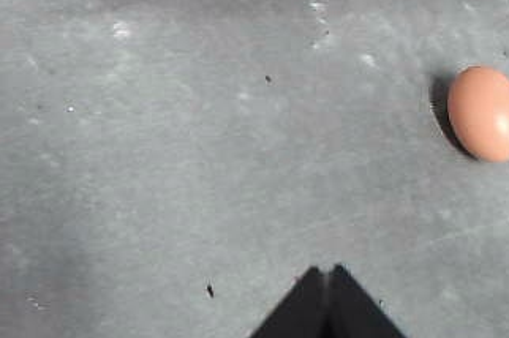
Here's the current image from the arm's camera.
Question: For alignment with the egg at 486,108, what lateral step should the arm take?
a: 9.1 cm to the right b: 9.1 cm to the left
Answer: a

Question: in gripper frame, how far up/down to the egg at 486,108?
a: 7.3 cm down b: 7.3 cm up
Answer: a

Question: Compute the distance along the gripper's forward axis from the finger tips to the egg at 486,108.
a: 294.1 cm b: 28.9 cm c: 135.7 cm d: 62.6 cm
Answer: b

